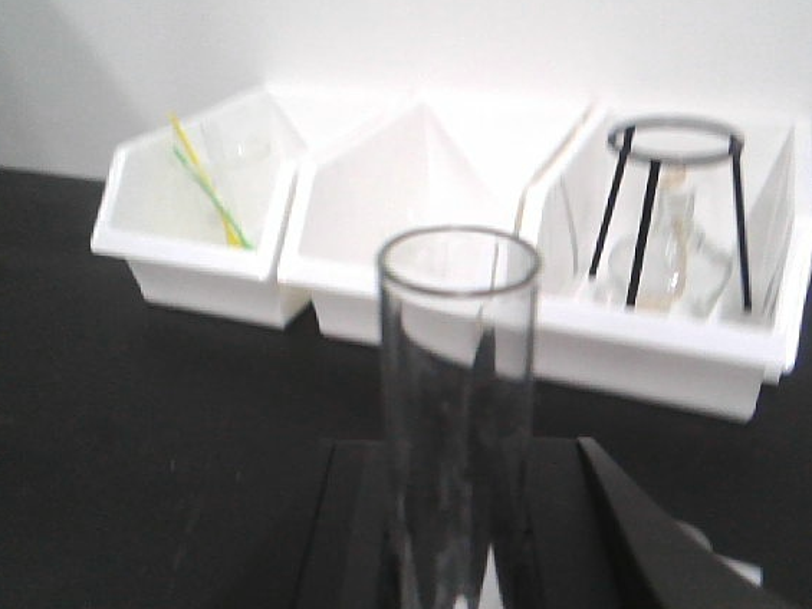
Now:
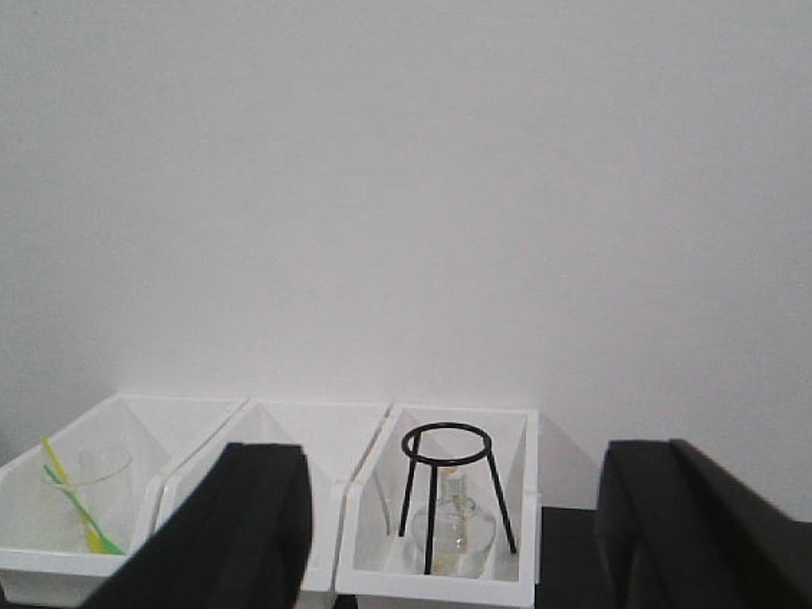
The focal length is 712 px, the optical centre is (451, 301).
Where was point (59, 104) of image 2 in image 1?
out of view
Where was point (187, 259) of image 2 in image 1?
out of view
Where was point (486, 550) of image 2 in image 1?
[711, 302]
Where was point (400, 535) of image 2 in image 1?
[591, 273]
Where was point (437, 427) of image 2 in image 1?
[659, 126]
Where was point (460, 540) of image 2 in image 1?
[677, 282]
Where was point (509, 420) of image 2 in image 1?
[764, 130]
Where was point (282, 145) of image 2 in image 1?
out of view
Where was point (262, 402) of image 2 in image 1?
[426, 101]
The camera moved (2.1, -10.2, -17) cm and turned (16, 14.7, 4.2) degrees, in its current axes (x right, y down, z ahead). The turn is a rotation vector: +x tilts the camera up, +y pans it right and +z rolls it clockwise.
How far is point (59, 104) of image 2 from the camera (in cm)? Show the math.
In image 1: out of view, so can't triangulate
Depth by eye: about 72.9 cm
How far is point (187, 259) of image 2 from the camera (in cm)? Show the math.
In image 1: out of view, so can't triangulate
Depth by eye: about 75.5 cm
